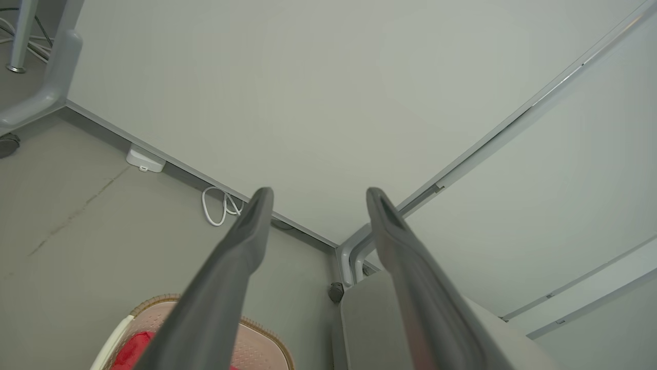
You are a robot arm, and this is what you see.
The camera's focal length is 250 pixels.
> Is it the case that point (281, 180) is closer to the camera than point (177, 84)?
No
> Can you tell how far point (578, 171) is from the camera in millimetres?
Around 857 mm
> Find the distance between point (152, 38) and the camera. Measure in millimetres.
Around 525 mm
